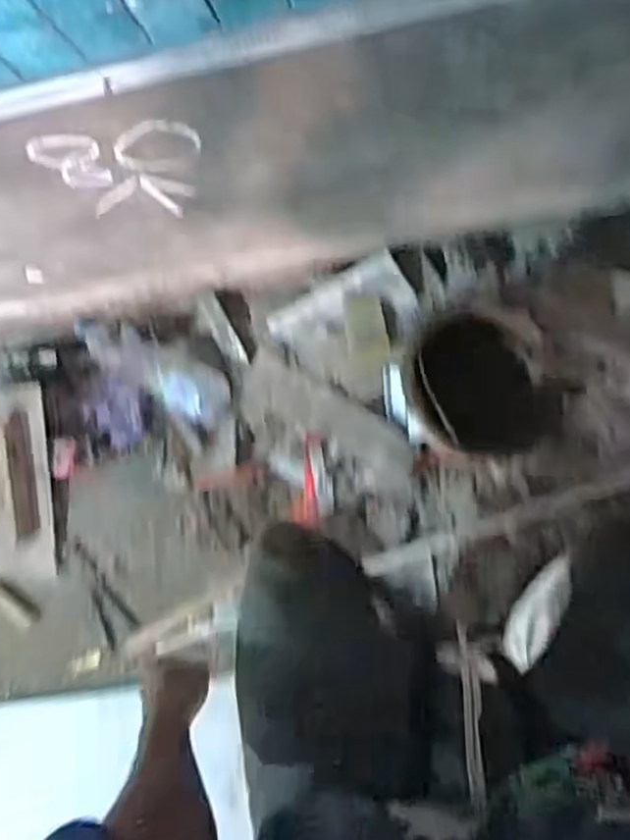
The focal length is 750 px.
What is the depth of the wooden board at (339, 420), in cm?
132.3
